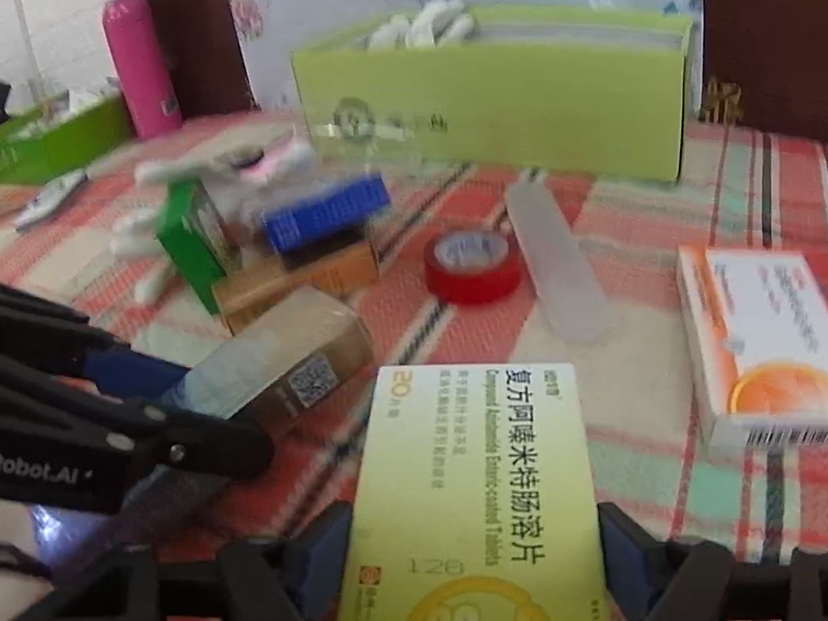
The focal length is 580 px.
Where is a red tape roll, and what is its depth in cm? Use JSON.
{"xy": [471, 266], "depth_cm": 26.8}
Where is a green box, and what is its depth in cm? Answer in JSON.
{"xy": [584, 90], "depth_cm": 31.8}
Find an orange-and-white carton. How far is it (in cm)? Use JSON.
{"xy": [774, 371], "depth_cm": 19.9}
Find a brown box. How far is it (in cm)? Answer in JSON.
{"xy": [341, 262], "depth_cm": 27.6}
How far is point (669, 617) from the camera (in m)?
0.070
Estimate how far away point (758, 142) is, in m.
0.388
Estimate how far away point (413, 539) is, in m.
0.130
